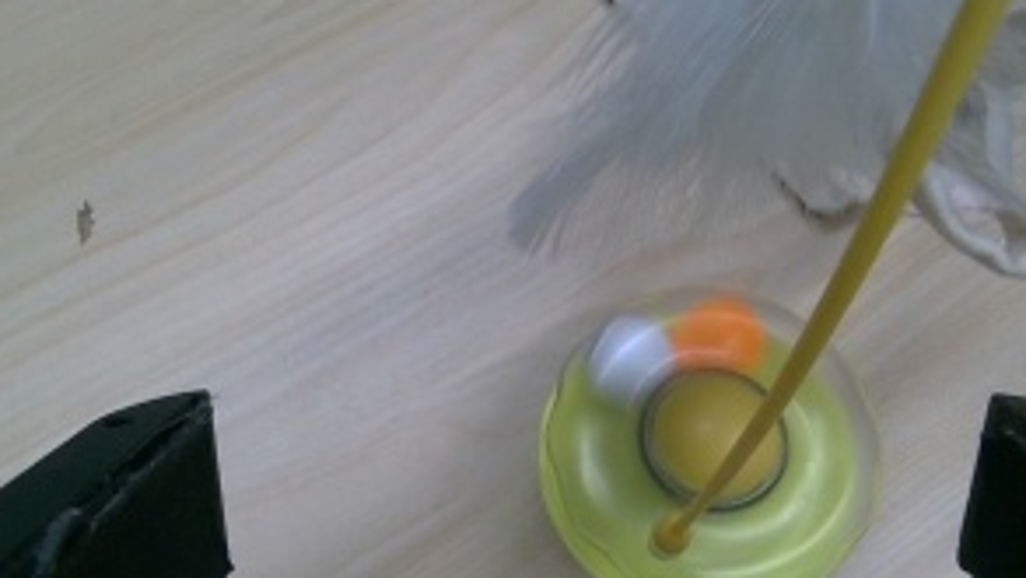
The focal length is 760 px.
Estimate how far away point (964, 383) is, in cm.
25.7
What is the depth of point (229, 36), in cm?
28.6
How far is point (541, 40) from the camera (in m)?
0.289
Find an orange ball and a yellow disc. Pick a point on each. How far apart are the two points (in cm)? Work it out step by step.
Orange ball: at (719, 338), depth ~ 20.4 cm
Yellow disc: at (705, 404), depth ~ 19.6 cm
Offset in the image plane ~ 1.8 cm
Depth offset = 20.4 - 19.6 = 0.8 cm
Straight-line distance = sqrt(offset in the image plane**2 + depth offset**2) = sqrt(1.8**2 + 0.8**2) = 2.0 cm
